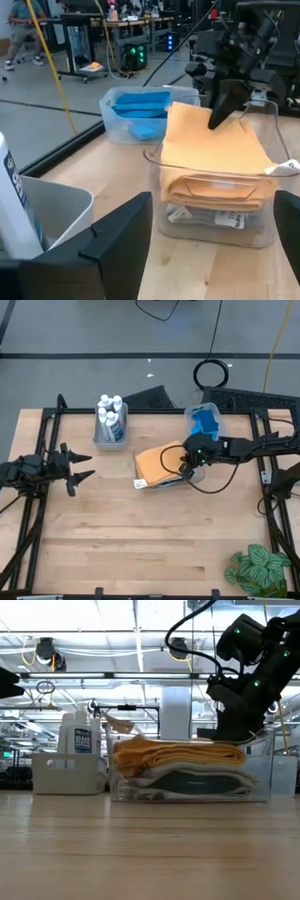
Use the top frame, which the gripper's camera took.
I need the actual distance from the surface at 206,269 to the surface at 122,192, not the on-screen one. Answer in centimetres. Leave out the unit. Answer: 17.9
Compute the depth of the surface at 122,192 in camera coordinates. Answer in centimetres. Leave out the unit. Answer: 41.2
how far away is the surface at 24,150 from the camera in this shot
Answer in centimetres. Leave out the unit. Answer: 244.8
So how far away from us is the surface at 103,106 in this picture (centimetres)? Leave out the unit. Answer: 57.2
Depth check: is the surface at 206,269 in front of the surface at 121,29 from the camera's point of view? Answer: yep
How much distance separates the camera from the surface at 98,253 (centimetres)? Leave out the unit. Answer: 6.2
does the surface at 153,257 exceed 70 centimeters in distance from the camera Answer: nope
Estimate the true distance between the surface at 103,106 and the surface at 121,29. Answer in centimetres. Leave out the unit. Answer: 491.8
